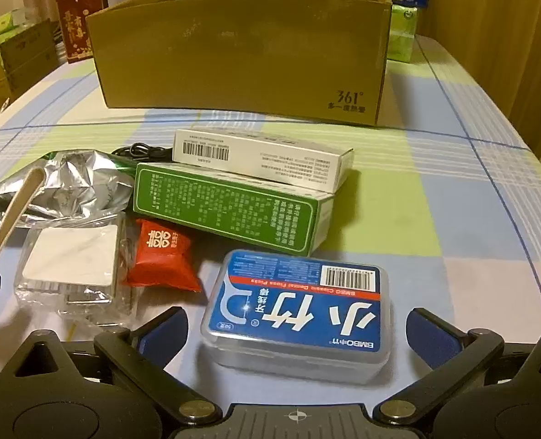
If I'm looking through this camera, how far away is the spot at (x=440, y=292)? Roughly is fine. Its depth is about 0.19 metres.
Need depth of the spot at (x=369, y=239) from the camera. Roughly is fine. Around 0.22 metres.
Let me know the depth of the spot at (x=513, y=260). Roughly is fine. It's 0.20 metres away.
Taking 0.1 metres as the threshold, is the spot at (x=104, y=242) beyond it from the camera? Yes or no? Yes.
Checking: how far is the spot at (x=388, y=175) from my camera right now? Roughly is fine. Maybe 0.27 metres.
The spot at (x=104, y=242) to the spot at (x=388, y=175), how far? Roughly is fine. That's roughly 0.22 metres.
